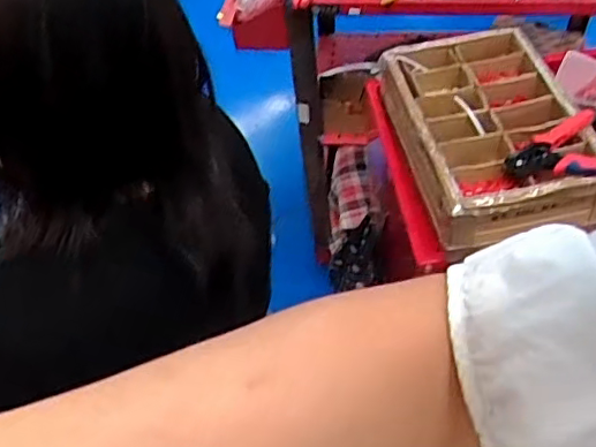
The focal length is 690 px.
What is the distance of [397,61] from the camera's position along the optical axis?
3.823 ft

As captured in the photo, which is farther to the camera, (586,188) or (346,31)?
(346,31)

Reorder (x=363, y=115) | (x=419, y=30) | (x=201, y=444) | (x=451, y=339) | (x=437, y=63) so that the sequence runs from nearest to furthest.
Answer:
(x=201, y=444) < (x=451, y=339) < (x=437, y=63) < (x=363, y=115) < (x=419, y=30)

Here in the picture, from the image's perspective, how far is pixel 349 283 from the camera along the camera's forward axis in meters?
1.513

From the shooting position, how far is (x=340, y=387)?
23.7cm

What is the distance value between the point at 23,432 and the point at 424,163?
91.8 centimetres

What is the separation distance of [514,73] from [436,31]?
62.2 cm

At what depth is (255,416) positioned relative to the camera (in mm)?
218

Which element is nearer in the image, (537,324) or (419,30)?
(537,324)

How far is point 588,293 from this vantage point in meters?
0.235

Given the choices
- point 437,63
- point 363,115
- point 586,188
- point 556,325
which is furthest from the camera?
point 363,115

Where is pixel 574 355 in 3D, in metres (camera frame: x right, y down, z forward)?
(0.094, 0.045, 0.230)

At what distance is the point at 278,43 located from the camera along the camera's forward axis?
55.71 inches

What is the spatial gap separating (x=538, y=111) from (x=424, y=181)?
215 mm

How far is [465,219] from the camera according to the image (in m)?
0.940

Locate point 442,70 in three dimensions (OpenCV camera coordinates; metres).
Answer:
(0.245, -0.260, 1.152)

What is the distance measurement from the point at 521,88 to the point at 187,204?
704 mm

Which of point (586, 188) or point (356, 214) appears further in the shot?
point (356, 214)

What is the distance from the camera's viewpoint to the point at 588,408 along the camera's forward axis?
0.229m

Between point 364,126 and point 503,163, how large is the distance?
63.6 centimetres

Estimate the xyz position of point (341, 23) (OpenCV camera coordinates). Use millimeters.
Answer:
(113, -516, 1756)

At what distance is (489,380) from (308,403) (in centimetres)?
7.1

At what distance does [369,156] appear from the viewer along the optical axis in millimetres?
1865
